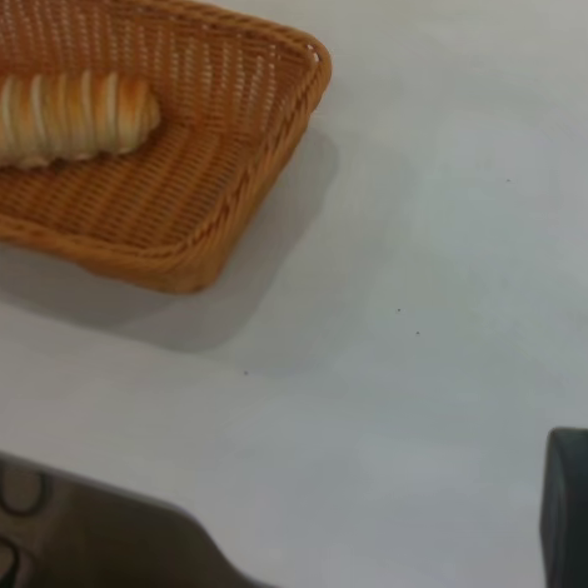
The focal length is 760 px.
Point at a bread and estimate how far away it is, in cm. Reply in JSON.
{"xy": [38, 119], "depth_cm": 47.9}
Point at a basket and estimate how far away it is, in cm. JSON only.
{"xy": [154, 218], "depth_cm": 49.3}
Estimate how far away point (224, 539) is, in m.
0.405
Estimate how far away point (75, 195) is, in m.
0.502
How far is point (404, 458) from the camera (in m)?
0.430
